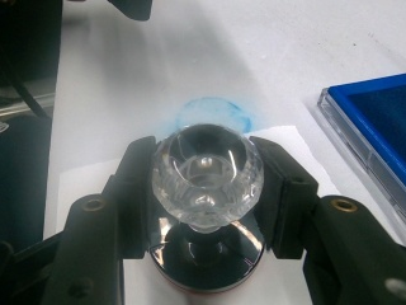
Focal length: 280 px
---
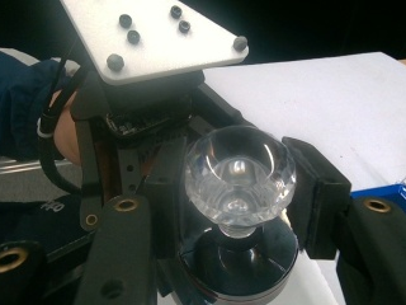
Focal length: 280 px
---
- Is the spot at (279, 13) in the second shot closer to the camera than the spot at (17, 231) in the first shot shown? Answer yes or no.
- no
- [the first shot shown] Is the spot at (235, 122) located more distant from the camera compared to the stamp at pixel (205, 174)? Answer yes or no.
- yes
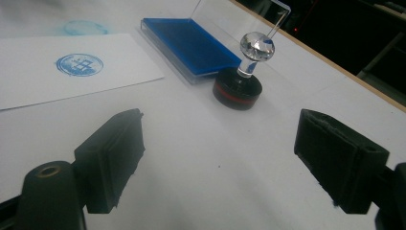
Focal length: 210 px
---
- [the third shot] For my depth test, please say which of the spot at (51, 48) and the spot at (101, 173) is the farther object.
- the spot at (51, 48)
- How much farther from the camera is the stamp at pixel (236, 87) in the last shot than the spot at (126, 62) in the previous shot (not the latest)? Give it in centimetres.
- 12.1 cm
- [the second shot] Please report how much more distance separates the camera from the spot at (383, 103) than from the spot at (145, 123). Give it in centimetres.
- 23.3 cm
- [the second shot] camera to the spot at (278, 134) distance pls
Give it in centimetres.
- 32.3 cm
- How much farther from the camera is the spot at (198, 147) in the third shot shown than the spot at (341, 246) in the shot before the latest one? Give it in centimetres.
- 10.6 cm
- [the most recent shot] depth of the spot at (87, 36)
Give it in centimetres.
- 24.8 cm
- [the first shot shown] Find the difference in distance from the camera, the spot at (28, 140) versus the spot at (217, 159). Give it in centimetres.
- 13.5 cm
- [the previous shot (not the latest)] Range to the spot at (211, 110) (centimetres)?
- 15.9 cm
